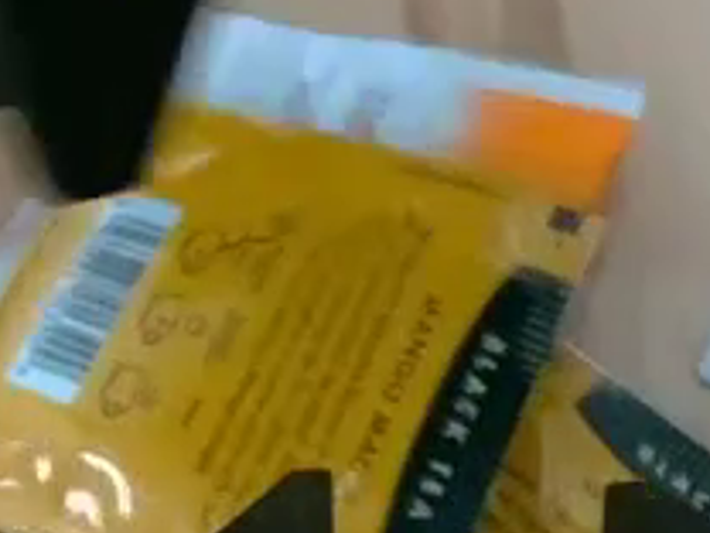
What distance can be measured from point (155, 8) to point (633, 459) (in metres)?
0.075

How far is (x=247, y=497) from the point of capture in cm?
12.9

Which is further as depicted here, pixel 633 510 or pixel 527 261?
pixel 527 261

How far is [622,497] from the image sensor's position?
3.98 inches

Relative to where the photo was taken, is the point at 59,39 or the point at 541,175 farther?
the point at 541,175

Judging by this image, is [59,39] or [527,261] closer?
[59,39]

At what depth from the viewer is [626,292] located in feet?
0.474

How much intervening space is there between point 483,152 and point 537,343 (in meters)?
0.035

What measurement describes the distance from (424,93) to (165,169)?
0.039 metres

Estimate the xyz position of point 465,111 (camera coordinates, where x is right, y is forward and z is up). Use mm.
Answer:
(16, 160, 22)

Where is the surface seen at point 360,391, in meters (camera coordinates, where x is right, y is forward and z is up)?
(0.001, 0.131, -0.015)

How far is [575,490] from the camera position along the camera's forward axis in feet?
0.424

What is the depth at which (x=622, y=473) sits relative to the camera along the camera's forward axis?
129 millimetres

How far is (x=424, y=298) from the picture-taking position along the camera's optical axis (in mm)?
135

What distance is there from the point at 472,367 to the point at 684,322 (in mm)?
31

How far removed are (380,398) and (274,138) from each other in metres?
0.043

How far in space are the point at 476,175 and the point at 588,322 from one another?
0.024 meters

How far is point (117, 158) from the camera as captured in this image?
108mm

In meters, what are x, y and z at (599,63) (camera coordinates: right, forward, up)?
(0.036, 0.163, 0.030)

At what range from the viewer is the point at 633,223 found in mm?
149

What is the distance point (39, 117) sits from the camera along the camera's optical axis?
0.331ft
